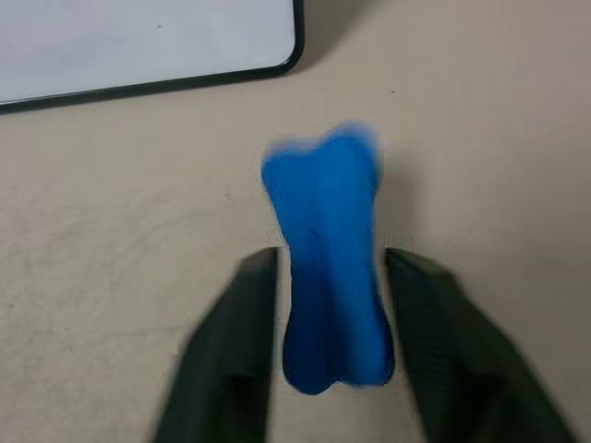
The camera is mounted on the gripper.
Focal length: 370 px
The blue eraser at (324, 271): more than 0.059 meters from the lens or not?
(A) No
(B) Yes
B
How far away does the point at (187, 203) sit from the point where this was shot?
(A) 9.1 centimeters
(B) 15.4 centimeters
B
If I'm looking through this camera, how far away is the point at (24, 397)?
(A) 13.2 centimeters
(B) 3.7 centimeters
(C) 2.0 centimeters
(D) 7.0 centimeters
A
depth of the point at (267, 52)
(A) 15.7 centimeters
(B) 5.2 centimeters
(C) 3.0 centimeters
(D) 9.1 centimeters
A
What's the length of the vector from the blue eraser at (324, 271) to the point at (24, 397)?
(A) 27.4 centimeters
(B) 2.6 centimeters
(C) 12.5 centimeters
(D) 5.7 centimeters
C
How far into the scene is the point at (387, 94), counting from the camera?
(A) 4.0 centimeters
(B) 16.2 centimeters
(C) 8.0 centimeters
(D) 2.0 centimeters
B
